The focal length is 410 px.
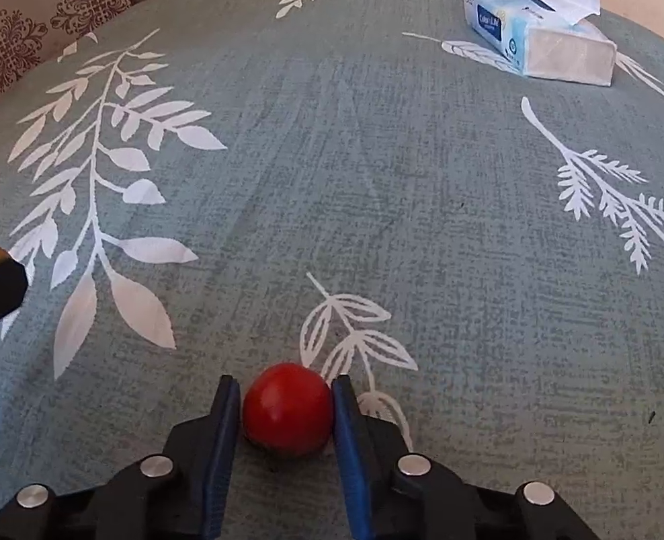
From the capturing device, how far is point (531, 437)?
0.115 metres

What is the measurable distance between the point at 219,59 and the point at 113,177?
0.485ft

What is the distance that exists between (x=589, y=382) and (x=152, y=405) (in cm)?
15.4

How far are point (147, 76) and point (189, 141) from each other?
4.81 inches

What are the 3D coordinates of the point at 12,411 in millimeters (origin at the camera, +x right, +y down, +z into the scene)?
(-122, 55, 118)

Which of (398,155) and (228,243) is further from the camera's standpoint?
(398,155)

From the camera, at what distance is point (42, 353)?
0.445 feet

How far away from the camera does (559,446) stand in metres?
0.112

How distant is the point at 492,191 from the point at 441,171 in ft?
0.089

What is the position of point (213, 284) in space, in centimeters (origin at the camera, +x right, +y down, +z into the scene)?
(-4.6, 0.6, 15.7)

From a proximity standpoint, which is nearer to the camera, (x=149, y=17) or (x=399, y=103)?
(x=399, y=103)

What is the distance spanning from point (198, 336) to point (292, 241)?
55 millimetres

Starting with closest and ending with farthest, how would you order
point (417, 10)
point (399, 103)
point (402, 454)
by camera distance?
1. point (402, 454)
2. point (399, 103)
3. point (417, 10)

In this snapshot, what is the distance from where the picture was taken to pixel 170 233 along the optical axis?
6.93 inches

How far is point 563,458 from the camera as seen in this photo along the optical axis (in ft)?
0.357

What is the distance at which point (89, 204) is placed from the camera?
0.193 meters

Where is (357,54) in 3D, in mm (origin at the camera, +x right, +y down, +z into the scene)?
(23, -159, 277)

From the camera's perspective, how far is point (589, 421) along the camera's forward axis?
115 millimetres

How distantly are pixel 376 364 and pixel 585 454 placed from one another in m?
0.081

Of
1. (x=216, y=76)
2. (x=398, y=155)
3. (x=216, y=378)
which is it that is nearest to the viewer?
(x=216, y=378)

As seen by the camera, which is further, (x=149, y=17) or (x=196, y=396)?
(x=149, y=17)

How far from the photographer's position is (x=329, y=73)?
0.854ft

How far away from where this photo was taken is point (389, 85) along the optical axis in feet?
0.812
